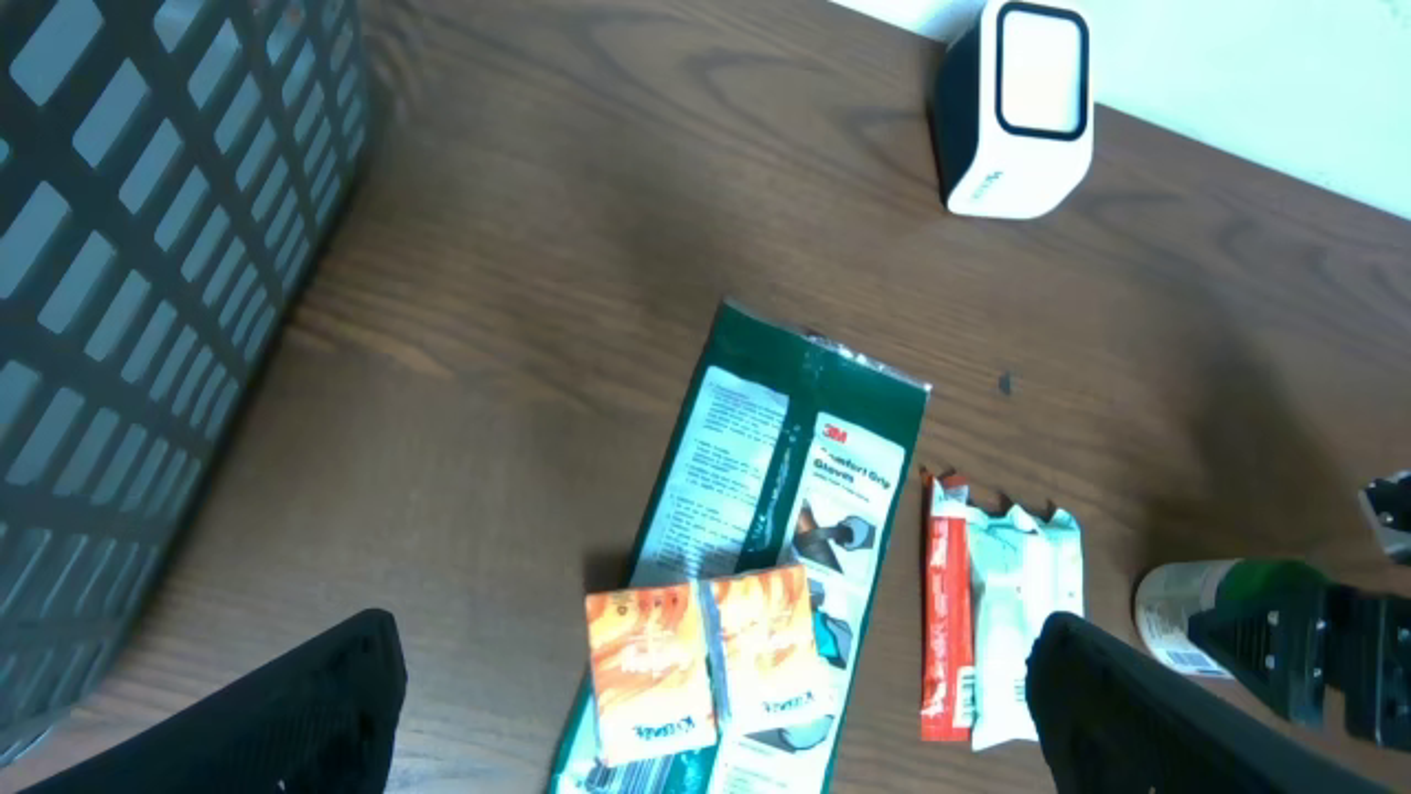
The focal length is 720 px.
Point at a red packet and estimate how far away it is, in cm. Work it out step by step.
Pixel: (949, 687)
Edge pixels: (948, 477), (948, 739)
Apparent size = 739 − 477 = 262 px
Real size ≈ 14.6 cm
Depth = focal length × real size / apparent size = 720 × 14.6 / 262 = 40.1 cm
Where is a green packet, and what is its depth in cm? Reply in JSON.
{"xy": [777, 492], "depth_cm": 40.2}
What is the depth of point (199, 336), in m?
0.269
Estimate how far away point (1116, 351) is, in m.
0.508
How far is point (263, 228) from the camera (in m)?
0.289
